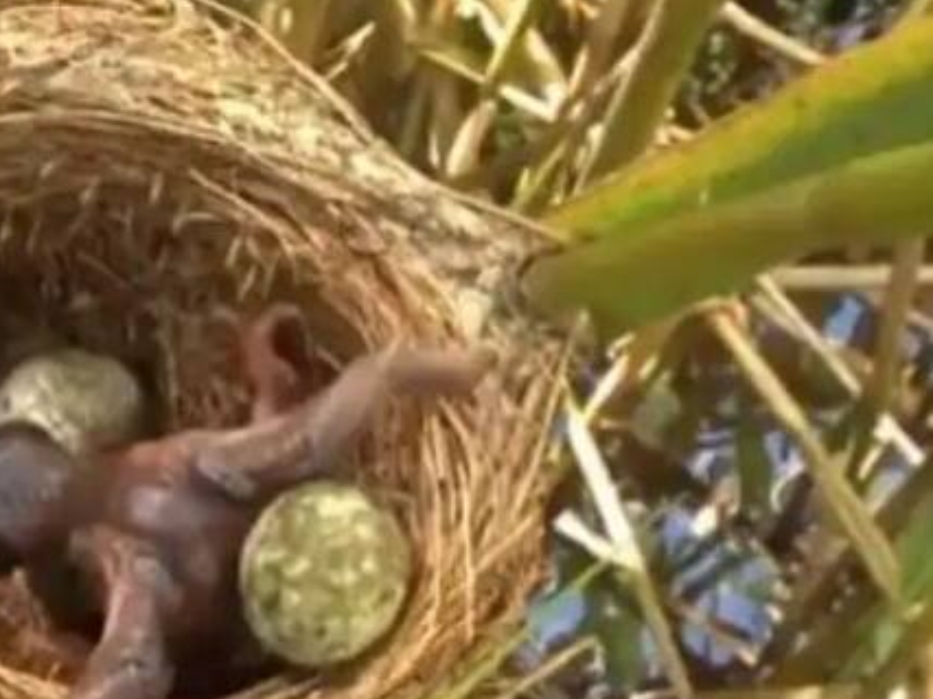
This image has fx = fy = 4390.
Operator: How far does the green speckled egg @ (323, 573) sit from the newborn bird chick @ (165, 520)? Give it in centimetres. A rough figure will do.
Robot: ~3 cm
